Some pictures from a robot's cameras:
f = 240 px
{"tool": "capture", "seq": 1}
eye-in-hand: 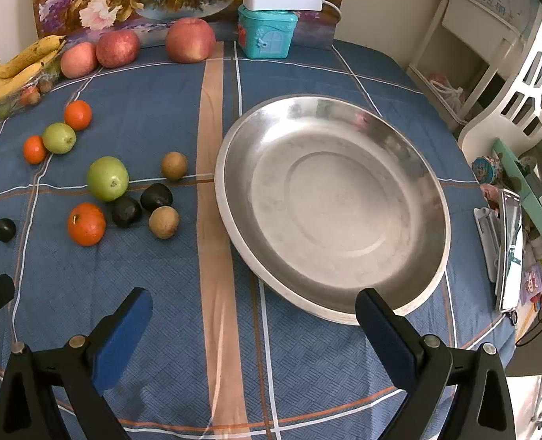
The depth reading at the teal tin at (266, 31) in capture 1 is 27.8 cm.
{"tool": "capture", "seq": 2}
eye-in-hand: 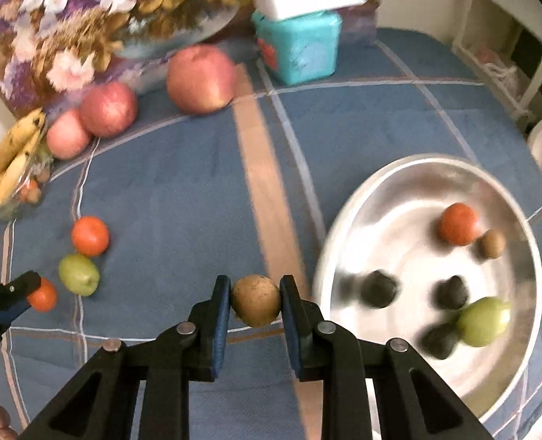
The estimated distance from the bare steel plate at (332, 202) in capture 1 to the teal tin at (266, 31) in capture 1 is 27.3 cm.
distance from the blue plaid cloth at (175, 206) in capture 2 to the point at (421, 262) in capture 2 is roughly 21.2 cm
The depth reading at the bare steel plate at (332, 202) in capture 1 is 22.6 cm.
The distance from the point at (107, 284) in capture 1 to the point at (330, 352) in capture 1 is 18.6 cm.
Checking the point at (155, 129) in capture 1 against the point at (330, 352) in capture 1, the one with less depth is the point at (330, 352) in capture 1.
